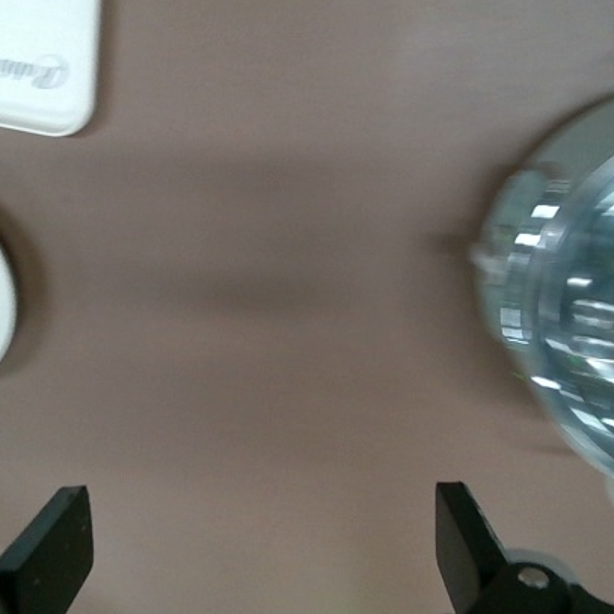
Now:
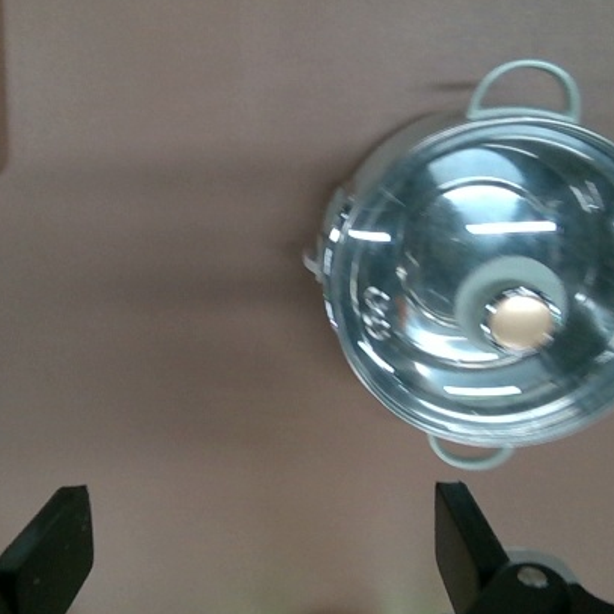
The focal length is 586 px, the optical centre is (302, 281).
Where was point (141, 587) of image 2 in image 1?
out of view
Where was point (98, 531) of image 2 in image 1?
[165, 549]
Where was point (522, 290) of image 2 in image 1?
out of view
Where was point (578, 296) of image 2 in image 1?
out of view
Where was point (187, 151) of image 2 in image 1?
[325, 118]
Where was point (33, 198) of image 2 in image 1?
[133, 163]
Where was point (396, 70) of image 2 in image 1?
[597, 34]
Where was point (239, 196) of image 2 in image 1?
[380, 177]
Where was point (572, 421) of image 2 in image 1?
out of view
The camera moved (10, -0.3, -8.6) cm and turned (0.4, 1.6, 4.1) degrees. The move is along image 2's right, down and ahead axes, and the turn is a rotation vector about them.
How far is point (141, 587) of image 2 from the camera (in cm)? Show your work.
Same point in image 1: out of view, so can't triangulate
Depth ≈ 69.2 cm
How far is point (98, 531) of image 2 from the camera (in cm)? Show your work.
Same point in image 1: (165, 549)
Lens distortion: small
Without the rotation = (165, 549) rotated by (-0.4, -1.6, -4.1) degrees = (167, 566)
Disparity in x = 167 − 98 = 69 px
Pixels from centre = 167 − 302 = -135 px
Depth = (focal length × move right − pixels from centre × move ahead) / disparity = (586 × 10 − (-135) × (-8.6)) / 69 = (5860 − 1161) / 69 = 4699 / 69 = 68.1 cm
